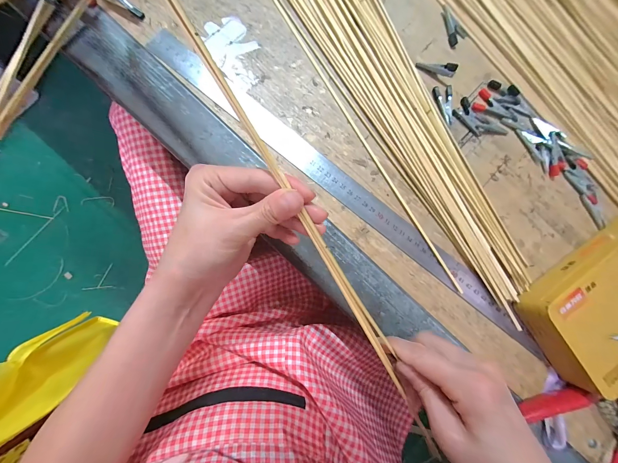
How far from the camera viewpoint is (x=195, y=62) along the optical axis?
0.900 feet

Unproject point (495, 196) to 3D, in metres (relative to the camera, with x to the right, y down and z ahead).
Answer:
(0.208, -0.039, 0.291)

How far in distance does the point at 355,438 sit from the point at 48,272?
40.76 inches

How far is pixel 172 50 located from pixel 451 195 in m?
0.328

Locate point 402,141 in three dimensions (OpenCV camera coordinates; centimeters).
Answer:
(10.2, -9.7, 28.3)

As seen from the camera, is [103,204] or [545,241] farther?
[103,204]

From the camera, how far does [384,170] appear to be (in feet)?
0.928

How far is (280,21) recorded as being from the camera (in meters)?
0.288

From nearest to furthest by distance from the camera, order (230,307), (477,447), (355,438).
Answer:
(477,447), (355,438), (230,307)

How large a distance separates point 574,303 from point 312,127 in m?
0.305

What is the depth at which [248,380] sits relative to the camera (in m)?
0.306

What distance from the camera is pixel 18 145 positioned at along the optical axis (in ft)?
2.916

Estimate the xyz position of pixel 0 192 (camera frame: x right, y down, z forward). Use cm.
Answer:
(-104.0, -13.3, 88.2)

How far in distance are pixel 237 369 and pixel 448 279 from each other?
269 mm

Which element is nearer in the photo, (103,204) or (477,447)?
(477,447)

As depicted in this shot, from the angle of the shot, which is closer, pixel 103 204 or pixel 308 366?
pixel 308 366

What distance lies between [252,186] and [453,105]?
0.838 ft

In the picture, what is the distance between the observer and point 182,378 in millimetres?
319

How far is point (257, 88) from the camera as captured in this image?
27.9 centimetres

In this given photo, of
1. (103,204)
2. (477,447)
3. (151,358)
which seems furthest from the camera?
(103,204)

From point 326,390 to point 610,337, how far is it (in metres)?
0.276

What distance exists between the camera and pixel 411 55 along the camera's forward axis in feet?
0.983

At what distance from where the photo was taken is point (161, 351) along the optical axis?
8.02 inches
